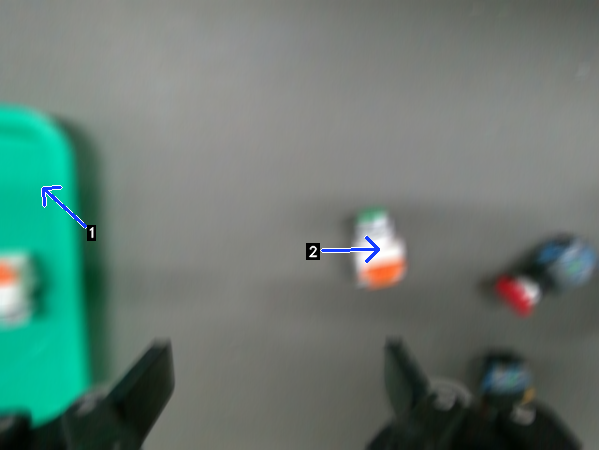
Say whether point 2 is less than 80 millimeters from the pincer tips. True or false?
False.
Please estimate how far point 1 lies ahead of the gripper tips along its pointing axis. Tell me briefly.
Point 1 is 165 millimeters ahead.
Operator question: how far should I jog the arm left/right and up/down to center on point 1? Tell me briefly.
Jog 222 millimeters to the left and 85 millimeters up.
